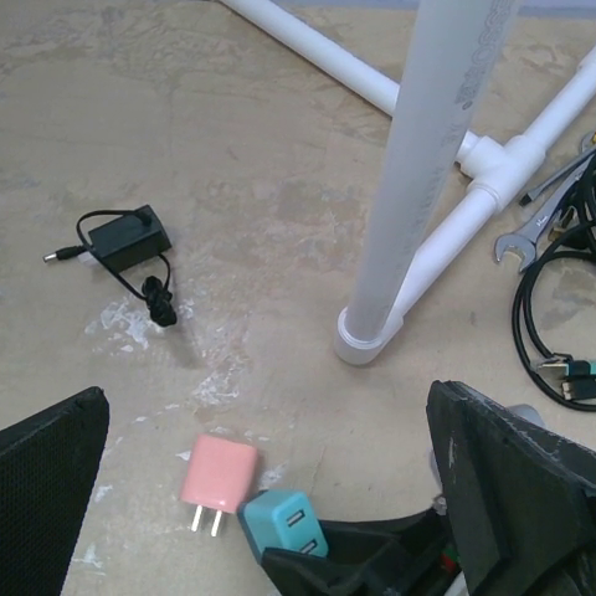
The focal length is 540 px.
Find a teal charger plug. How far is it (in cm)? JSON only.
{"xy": [276, 515], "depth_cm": 28.6}
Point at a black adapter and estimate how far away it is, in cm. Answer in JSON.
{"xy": [127, 241], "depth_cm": 37.6}
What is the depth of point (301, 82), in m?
0.488
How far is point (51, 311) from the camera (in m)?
0.393
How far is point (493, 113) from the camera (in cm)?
48.2
